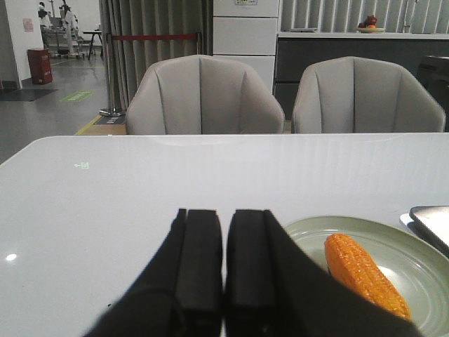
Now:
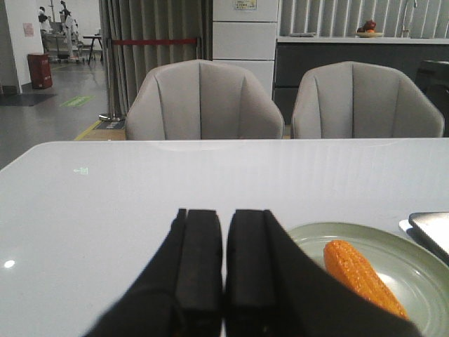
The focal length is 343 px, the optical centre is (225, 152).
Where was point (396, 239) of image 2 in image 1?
[397, 233]
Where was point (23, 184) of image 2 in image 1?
[24, 178]
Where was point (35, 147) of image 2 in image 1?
[35, 142]
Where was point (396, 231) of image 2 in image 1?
[398, 225]
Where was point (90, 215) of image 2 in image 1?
[91, 209]
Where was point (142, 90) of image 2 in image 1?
[142, 85]
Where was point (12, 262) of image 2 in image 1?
[14, 255]
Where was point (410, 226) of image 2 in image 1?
[411, 220]
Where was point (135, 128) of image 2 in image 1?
[135, 123]
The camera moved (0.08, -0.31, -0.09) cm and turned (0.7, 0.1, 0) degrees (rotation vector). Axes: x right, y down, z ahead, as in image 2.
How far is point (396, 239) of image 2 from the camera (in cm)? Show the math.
Same point in image 1: (397, 233)
Lens distortion: small
With the camera's turn undone = (397, 233) rotated by (-0.7, -0.1, 0) degrees = (397, 237)
Parallax in y = 237 − 239 = -2 px, too small to triangulate
Depth ≈ 42.3 cm
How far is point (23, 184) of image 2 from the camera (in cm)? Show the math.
Same point in image 1: (24, 178)
Lens distortion: small
With the camera's turn undone = (24, 178) rotated by (-0.7, -0.1, 0) degrees = (23, 182)
Parallax in y = 182 − 184 = -2 px, too small to triangulate
Depth ≈ 62.0 cm
